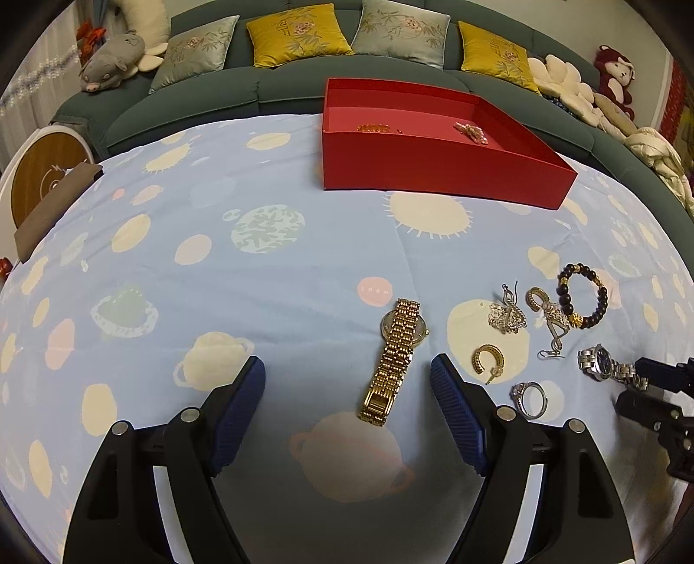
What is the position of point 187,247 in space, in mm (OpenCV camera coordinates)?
(-113, -31, 163)

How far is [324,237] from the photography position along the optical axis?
16.8 cm

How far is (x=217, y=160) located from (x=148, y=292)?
16.8 centimetres

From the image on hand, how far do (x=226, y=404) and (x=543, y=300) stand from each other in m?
0.185

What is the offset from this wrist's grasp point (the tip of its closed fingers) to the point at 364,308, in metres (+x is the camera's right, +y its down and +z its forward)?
(0.008, -0.026, 0.008)

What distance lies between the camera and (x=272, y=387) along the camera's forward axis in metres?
0.113

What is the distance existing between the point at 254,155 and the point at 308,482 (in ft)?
0.893

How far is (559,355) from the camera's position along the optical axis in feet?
0.393

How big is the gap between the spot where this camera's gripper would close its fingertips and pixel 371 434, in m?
0.039

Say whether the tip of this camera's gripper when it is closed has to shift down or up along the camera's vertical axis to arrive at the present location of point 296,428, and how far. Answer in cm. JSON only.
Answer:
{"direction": "down", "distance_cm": 2.4}

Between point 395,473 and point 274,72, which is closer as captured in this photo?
point 395,473

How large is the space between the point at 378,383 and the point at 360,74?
901 millimetres

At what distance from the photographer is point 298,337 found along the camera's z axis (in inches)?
5.05

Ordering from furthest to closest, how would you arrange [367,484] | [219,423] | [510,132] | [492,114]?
[492,114]
[510,132]
[367,484]
[219,423]

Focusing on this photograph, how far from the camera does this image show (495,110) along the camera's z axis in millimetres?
275

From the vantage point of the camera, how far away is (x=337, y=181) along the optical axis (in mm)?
189

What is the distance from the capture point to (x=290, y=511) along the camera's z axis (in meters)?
0.081

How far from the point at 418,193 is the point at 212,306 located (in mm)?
169

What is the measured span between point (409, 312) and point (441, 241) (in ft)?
0.212

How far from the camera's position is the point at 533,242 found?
17.5cm

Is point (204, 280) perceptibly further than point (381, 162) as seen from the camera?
No

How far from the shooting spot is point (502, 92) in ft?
2.179

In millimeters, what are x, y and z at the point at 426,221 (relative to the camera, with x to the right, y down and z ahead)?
(55, -50, 180)

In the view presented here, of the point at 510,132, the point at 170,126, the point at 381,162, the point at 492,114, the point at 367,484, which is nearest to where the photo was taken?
the point at 367,484

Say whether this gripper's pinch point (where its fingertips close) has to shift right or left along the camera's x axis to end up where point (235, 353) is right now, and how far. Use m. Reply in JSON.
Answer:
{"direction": "left", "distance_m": 0.055}

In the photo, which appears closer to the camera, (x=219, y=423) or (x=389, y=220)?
(x=219, y=423)

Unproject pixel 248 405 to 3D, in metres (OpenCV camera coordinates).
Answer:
(-0.039, 0.045, 0.094)
